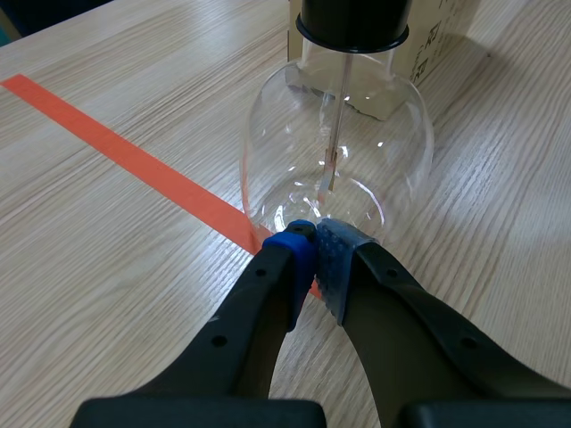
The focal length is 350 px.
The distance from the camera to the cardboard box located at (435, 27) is 25.0 cm.
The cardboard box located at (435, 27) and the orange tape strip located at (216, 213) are 20.5 cm apart.
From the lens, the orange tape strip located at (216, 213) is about 21.8 cm away.
